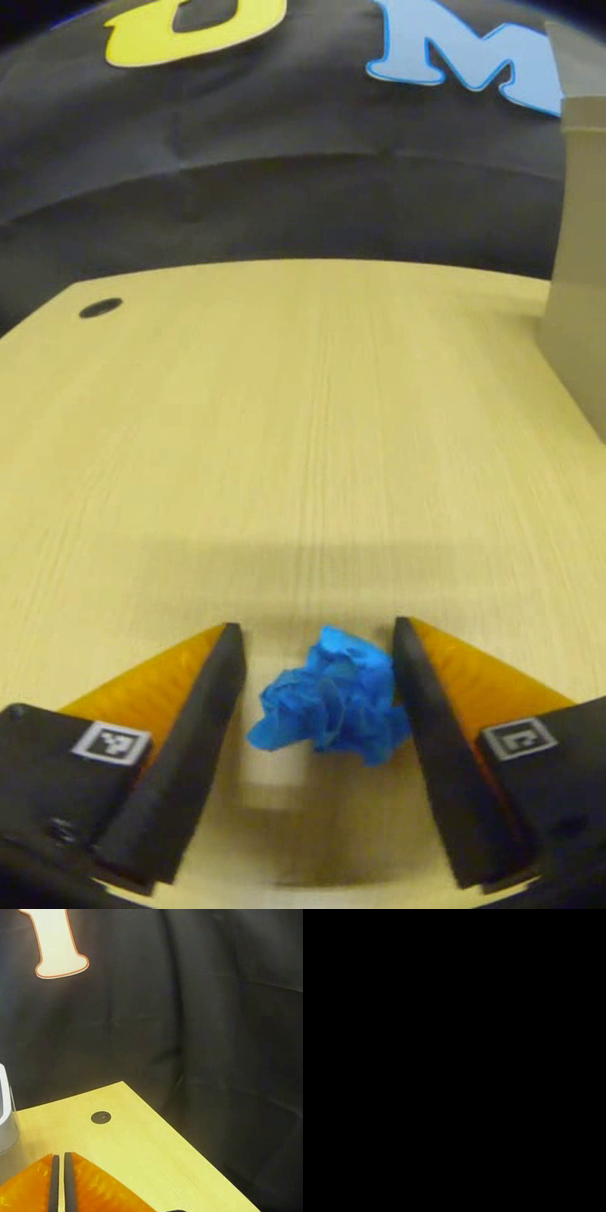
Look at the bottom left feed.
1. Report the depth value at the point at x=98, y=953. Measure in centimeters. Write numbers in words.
seventy-one centimetres
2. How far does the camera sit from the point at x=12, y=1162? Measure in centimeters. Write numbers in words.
twenty-six centimetres
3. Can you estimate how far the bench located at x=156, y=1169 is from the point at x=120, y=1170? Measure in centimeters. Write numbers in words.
eight centimetres
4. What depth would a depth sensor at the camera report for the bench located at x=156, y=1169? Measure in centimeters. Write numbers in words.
fifty-one centimetres
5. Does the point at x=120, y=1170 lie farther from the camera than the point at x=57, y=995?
no
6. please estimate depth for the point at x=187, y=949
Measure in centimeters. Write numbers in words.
seventy-seven centimetres
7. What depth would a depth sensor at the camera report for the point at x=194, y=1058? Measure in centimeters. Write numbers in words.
ninety centimetres
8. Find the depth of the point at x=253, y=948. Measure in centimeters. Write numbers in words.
sixty-five centimetres
